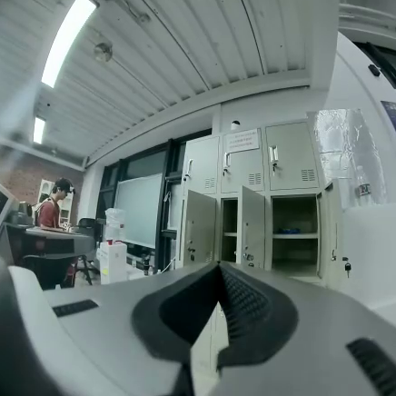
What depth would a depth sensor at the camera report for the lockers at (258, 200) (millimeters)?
614mm
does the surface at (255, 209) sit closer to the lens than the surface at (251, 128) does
yes
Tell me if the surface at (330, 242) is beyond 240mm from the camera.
yes
